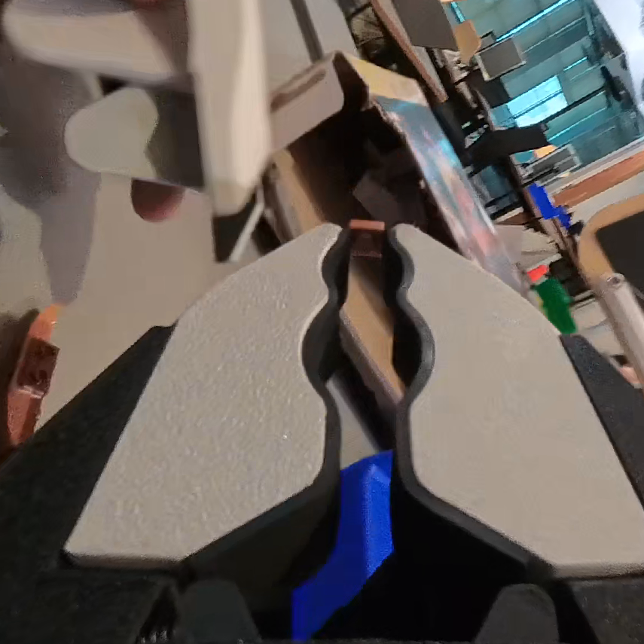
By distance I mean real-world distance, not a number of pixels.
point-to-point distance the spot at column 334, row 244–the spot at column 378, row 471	0.14 meters
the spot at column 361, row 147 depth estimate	0.53 meters
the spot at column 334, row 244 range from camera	0.12 meters
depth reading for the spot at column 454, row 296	0.10 meters
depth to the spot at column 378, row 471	0.23 meters
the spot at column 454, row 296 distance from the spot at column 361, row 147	0.45 meters
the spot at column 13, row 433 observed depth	0.17 meters
